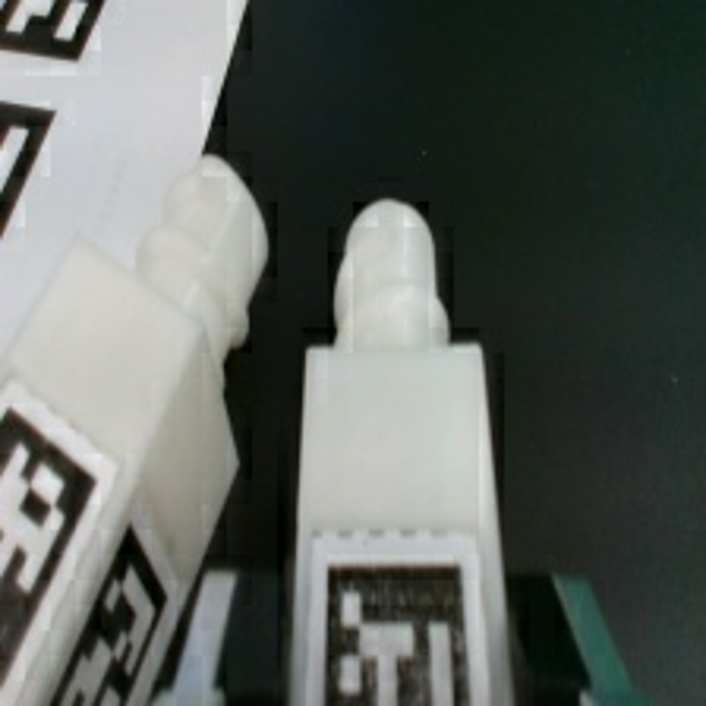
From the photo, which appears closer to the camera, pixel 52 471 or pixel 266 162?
pixel 52 471

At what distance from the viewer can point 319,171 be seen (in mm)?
146

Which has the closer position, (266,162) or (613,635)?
(613,635)

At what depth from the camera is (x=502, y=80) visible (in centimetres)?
15.8

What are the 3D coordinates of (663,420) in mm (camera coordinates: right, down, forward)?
(72, 10, 117)

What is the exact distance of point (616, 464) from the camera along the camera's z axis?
114 mm

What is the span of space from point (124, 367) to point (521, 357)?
0.089 m

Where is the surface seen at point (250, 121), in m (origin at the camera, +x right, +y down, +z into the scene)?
(-0.033, -0.039, 0.154)

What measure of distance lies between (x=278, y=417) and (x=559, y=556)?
0.065 metres

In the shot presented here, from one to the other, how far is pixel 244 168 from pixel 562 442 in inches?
3.81

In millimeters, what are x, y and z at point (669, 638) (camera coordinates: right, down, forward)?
(63, 33, 101)

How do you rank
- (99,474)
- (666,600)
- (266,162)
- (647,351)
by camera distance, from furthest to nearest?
(266,162) > (647,351) > (666,600) > (99,474)

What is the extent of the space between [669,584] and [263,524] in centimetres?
8.7

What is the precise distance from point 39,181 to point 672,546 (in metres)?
0.173

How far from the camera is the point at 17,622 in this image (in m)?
0.074

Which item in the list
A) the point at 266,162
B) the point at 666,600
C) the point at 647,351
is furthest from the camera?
the point at 266,162

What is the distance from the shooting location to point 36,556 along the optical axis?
77mm

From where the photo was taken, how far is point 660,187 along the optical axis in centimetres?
14.2

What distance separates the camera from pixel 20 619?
0.243ft

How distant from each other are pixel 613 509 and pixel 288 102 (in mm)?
111

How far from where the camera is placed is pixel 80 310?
3.66 inches

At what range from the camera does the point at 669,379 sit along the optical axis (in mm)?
121

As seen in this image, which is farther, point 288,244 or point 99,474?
point 288,244
